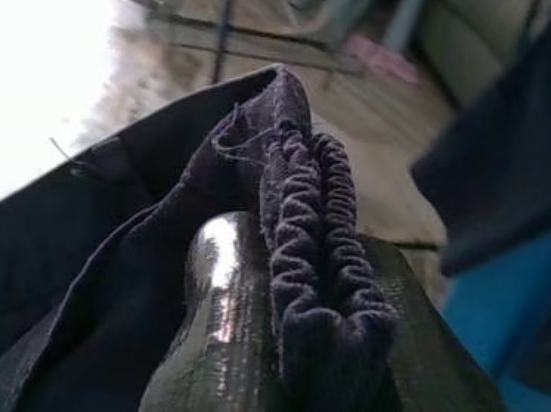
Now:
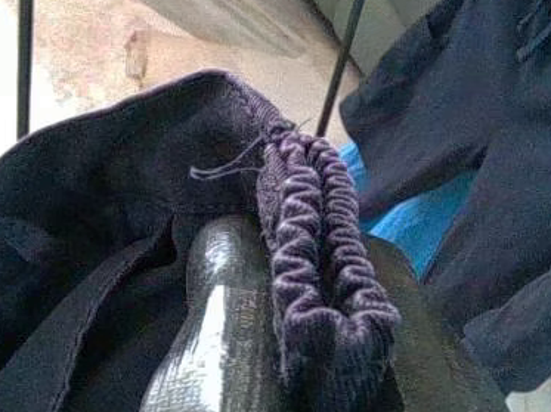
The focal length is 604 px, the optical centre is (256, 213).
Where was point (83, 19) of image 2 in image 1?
hidden
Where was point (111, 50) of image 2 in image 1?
hidden
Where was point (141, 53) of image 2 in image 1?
hidden
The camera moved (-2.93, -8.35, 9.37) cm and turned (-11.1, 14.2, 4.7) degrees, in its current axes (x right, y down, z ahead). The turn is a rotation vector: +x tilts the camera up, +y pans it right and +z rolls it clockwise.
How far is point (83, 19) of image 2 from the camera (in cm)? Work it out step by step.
Match in image 1: hidden, so can't triangulate
Depth: about 110.8 cm
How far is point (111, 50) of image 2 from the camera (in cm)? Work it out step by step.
Match in image 1: hidden, so can't triangulate
Depth: about 109.2 cm
